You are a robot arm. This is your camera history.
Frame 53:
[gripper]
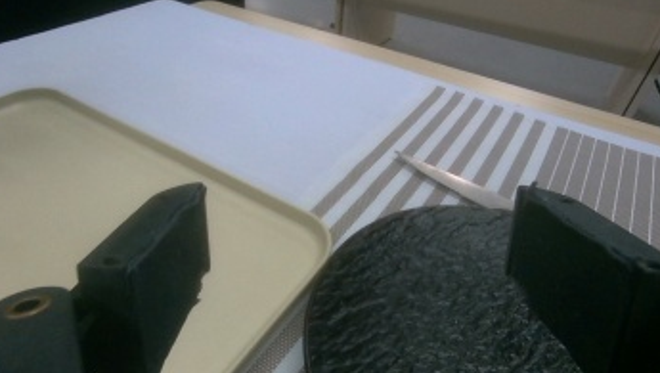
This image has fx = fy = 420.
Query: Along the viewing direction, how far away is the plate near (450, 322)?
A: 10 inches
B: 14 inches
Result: A
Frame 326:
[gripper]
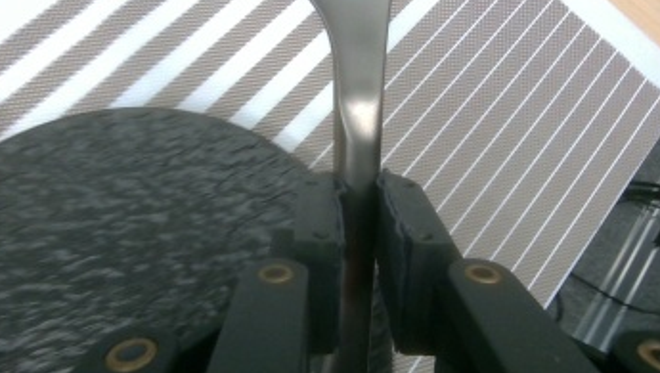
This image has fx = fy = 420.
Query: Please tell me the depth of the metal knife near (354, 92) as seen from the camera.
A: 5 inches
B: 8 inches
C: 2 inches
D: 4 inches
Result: D
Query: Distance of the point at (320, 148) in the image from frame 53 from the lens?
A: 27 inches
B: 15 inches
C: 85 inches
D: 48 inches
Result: B
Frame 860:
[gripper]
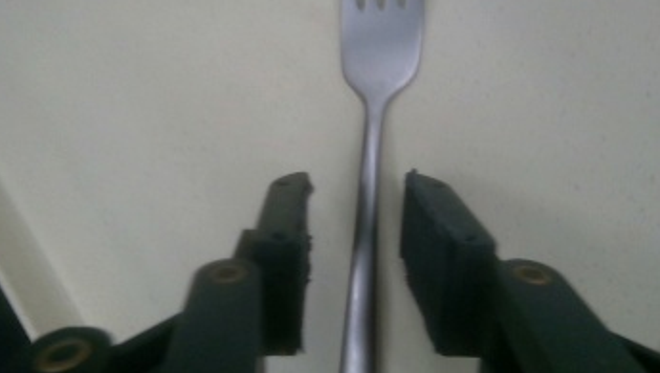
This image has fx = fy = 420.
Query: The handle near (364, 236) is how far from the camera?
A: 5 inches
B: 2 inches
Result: A
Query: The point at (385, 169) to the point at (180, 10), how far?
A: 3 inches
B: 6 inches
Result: A
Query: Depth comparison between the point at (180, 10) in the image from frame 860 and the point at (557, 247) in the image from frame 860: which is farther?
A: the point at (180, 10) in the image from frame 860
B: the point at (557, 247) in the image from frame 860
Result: A
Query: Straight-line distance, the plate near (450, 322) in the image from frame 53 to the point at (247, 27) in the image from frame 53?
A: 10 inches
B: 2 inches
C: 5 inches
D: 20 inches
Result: D
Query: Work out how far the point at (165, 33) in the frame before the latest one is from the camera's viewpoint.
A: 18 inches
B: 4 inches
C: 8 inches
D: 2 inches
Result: C
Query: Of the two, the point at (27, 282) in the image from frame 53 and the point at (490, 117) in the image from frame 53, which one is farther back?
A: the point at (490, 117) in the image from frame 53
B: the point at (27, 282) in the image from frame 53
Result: A
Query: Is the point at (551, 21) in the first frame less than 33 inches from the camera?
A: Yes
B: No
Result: B
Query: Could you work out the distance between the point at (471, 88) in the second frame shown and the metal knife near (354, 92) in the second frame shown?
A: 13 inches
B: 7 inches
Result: B
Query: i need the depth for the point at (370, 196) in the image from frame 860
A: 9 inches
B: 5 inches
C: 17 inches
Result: B
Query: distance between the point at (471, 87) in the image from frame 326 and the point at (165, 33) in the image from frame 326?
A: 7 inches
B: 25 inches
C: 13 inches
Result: A
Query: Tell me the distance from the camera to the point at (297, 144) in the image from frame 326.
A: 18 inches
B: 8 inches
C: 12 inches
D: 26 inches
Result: B
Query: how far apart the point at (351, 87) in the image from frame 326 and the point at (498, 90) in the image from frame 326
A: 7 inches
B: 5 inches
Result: A
